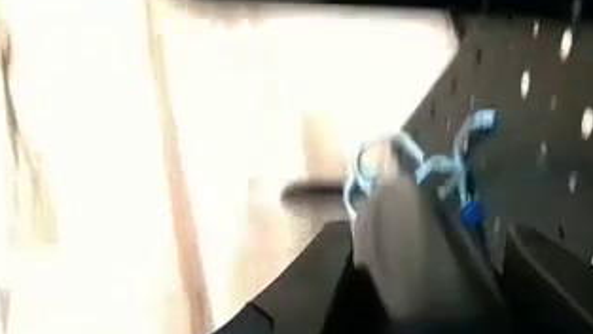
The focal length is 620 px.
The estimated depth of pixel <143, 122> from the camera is 34.3 cm.
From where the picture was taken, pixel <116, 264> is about 31.6 cm away.
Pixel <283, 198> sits 33.9 cm from the camera.
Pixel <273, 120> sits 35.4 cm from the camera.
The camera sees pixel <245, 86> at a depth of 35.9 cm.
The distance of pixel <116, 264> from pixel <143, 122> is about 7.7 cm.
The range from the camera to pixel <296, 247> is 33.1 cm.
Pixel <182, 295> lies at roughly 31.5 cm from the camera.
